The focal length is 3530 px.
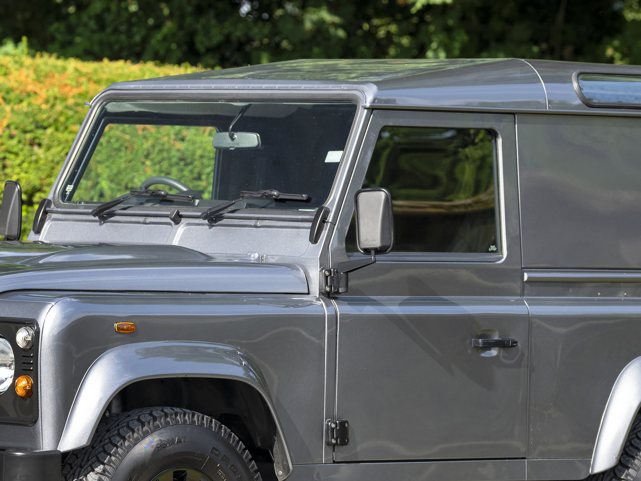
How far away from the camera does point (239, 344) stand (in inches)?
525

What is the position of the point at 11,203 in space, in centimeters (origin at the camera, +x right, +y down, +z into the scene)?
(-142, -17, 1624)

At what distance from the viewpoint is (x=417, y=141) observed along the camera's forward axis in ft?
47.7

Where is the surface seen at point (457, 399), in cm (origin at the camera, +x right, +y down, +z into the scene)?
(56, 65, 1452)

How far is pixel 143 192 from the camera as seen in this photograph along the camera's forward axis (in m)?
15.3

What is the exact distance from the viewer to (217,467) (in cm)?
1311

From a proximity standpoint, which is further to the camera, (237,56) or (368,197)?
(237,56)

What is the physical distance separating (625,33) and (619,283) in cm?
2081

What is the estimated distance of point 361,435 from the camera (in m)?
14.0

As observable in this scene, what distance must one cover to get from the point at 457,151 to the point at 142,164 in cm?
161

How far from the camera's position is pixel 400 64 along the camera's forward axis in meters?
15.7

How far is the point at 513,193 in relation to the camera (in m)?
15.0

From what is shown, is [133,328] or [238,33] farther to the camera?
[238,33]

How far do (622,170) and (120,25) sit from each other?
67.3 ft

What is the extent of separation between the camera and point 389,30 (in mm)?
36584

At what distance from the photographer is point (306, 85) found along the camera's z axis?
14.8 meters

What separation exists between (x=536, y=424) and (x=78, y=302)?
2902 mm

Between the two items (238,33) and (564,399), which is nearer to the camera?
(564,399)

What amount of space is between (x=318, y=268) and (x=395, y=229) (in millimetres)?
669

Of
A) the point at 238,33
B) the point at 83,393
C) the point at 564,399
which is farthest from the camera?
the point at 238,33

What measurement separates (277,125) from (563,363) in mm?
1584

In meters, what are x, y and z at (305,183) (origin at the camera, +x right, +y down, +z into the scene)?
(-0.06, -0.23, 14.39)

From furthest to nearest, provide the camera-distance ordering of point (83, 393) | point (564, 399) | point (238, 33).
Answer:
point (238, 33)
point (564, 399)
point (83, 393)
